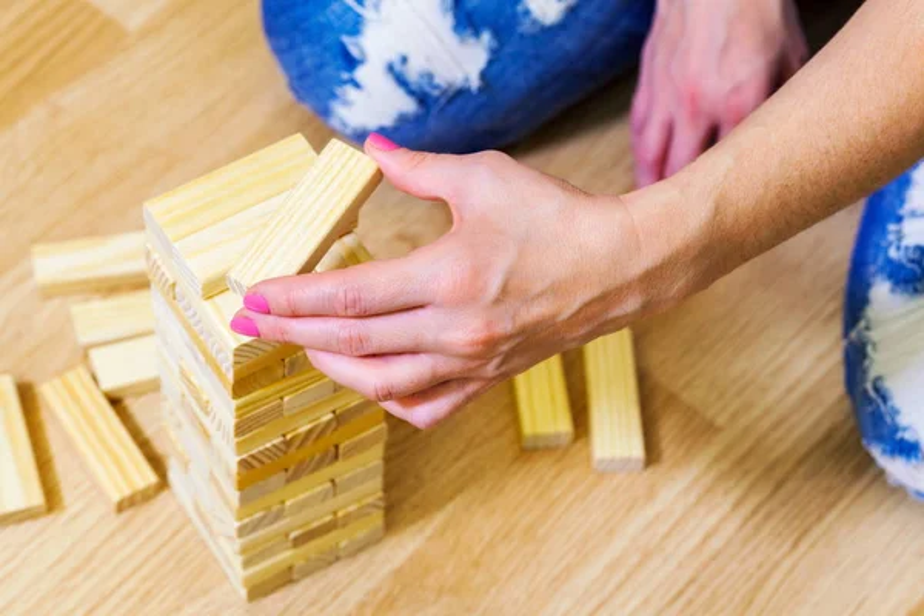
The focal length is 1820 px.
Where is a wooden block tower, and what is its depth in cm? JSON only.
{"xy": [261, 395], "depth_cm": 70.3}
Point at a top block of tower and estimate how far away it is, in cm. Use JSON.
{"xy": [308, 217], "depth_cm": 67.6}
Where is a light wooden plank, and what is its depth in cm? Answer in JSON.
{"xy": [227, 191], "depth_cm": 69.9}
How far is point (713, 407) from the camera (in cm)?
90.8
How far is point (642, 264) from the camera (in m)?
0.70
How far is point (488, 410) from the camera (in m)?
0.90
